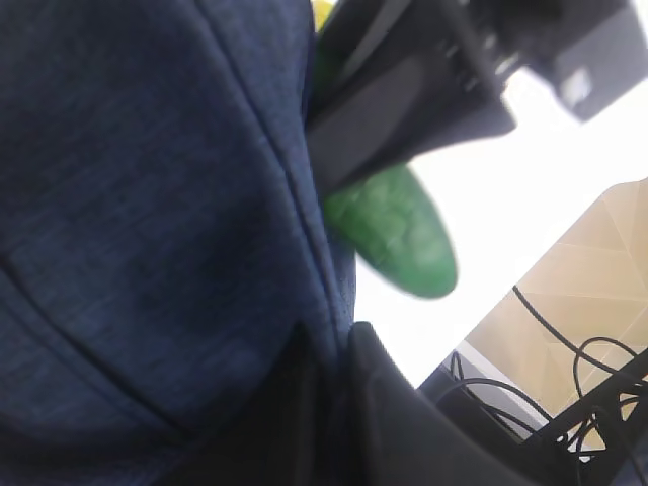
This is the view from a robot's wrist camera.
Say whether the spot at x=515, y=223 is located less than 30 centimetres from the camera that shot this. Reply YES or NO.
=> NO.
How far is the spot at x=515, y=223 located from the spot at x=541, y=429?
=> Roughly 34.7 centimetres.
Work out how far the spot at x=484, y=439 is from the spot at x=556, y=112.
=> Roughly 43.8 centimetres.
